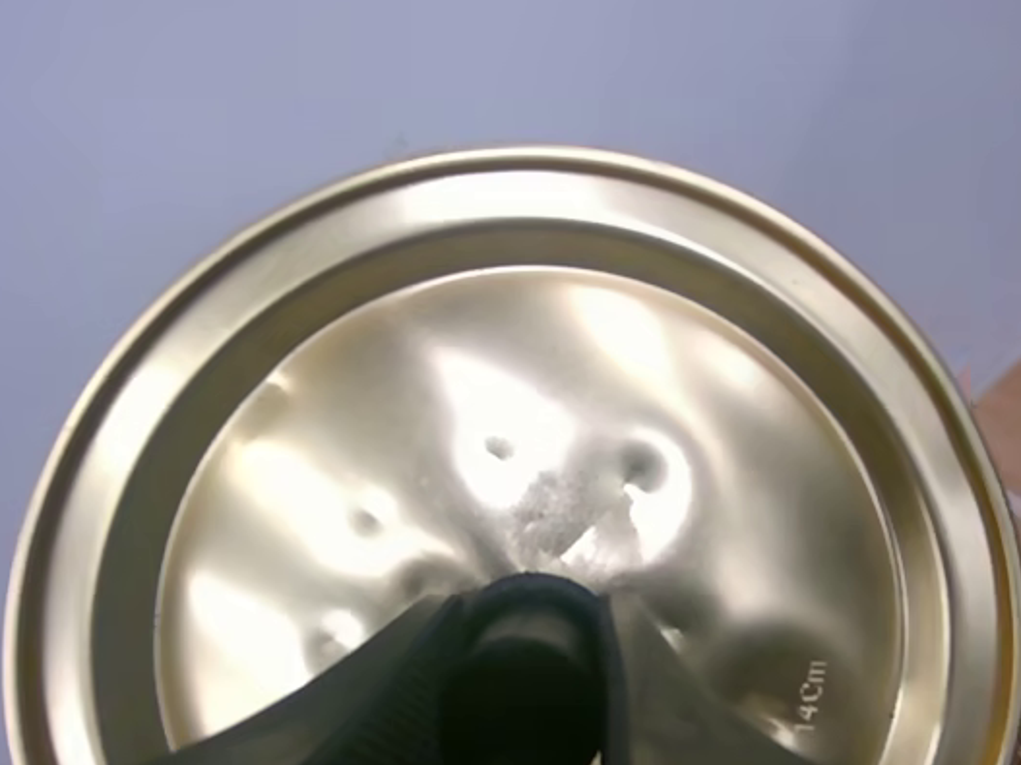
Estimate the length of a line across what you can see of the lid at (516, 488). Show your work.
Real span ≈ 17.9 cm
Endpoints: (53, 454), (1009, 526)
Span in the image = sqrt((1009 - 53)^2 + (526 - 454)^2) = 959 px
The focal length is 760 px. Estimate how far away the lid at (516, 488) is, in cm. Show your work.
Distance from the camera = focal length * real span / span in the image = 760 * 17.9 / 959 = 14.2 cm
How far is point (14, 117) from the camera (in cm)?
19.5
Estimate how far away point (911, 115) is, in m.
0.373
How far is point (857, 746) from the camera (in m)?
0.149
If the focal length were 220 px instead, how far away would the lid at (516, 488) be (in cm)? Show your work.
Distance from the camera = focal length * real span / span in the image = 220 * 17.9 / 959 = 4.1 cm
